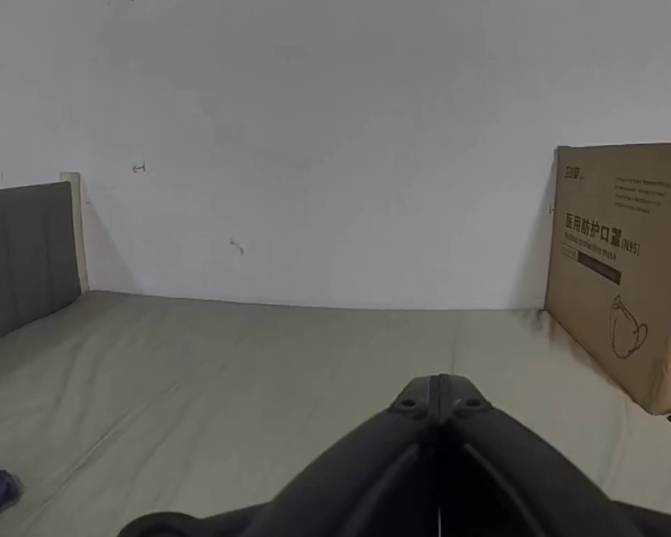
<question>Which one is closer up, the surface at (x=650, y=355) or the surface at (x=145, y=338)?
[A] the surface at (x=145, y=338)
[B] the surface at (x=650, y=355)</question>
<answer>B</answer>
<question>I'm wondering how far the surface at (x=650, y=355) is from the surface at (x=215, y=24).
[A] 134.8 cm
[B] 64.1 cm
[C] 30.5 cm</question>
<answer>A</answer>
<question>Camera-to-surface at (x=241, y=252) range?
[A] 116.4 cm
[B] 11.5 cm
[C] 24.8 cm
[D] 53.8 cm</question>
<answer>A</answer>
